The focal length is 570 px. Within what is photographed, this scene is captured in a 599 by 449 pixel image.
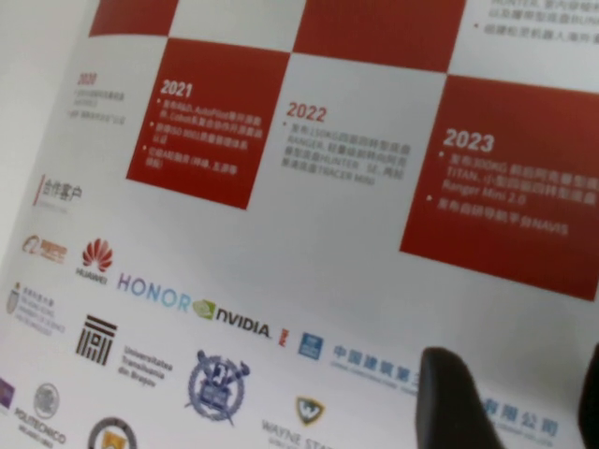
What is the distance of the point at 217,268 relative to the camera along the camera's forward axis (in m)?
0.17

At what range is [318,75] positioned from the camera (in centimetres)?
16.5

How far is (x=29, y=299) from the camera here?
7.77 inches

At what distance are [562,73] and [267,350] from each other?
0.338ft

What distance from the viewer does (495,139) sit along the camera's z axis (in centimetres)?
14.2

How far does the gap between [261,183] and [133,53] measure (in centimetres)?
7.4

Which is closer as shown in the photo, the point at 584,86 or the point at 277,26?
the point at 584,86

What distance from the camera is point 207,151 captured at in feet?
0.58

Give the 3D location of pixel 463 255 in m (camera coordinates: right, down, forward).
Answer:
(0.041, 0.005, 0.140)

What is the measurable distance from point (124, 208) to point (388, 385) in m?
0.10

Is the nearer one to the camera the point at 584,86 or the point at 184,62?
the point at 584,86

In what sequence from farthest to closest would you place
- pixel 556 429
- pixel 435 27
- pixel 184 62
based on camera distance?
1. pixel 184 62
2. pixel 435 27
3. pixel 556 429

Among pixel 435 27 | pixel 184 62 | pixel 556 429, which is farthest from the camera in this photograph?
pixel 184 62

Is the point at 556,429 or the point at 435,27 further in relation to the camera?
the point at 435,27

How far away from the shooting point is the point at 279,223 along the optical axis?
0.532 feet

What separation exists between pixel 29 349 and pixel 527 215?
0.528 ft

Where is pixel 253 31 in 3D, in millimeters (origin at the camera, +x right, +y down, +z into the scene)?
(-14, -64, 177)

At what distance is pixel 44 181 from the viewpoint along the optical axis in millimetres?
207

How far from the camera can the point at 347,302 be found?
15.0cm

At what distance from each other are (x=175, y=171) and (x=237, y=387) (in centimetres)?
7.0

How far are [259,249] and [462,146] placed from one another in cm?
6.2

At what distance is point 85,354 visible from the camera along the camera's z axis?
0.18 metres

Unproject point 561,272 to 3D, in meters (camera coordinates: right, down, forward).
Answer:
(0.060, 0.008, 0.131)
